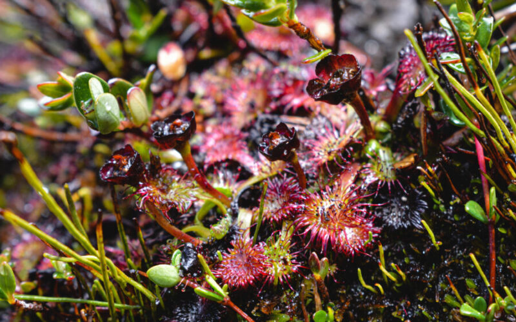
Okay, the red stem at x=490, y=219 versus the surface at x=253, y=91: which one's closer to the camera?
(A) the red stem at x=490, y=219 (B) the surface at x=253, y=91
A
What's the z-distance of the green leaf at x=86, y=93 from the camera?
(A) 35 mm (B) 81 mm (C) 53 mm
C
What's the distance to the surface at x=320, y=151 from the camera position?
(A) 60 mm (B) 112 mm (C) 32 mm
A
